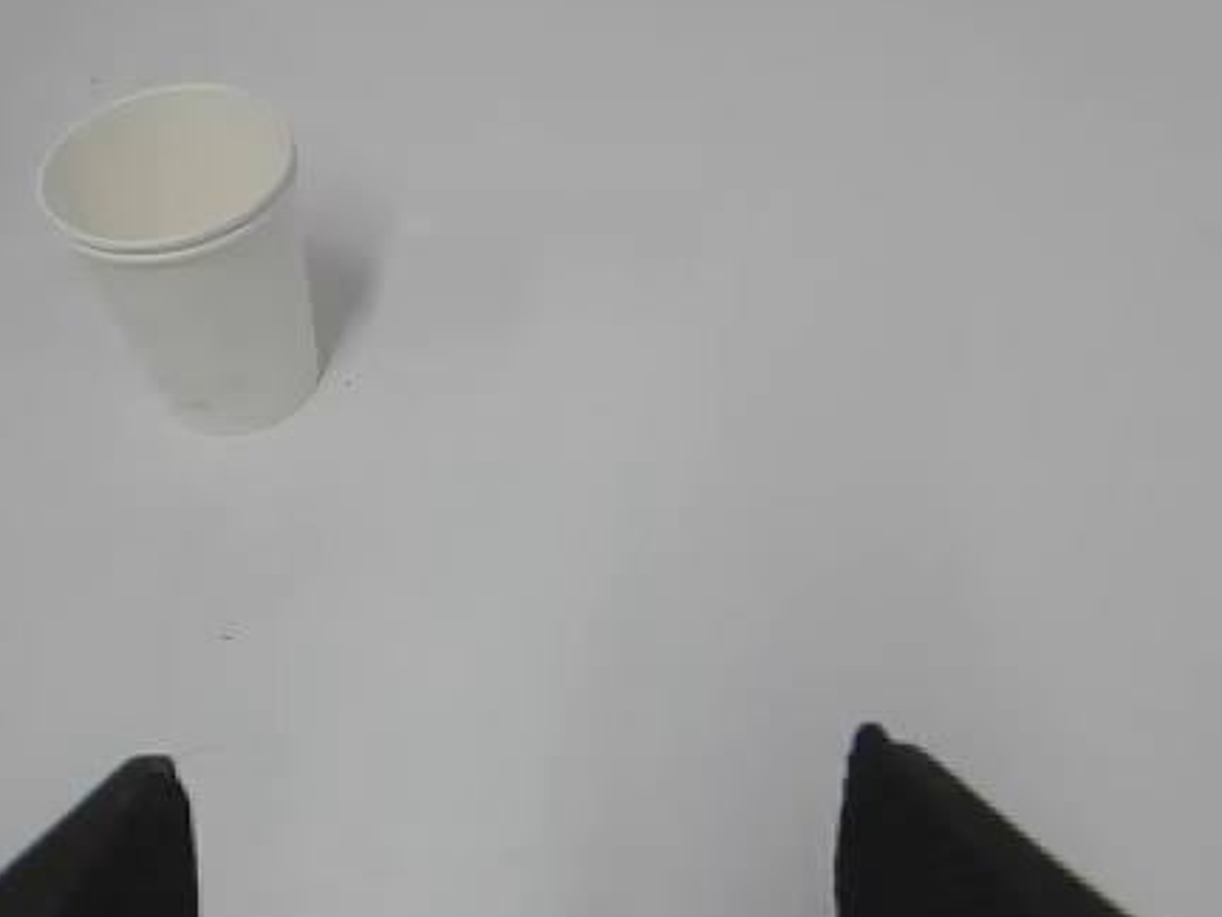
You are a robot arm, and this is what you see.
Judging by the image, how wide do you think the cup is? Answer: 6.4 centimeters
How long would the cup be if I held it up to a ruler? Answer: 10.6 centimeters
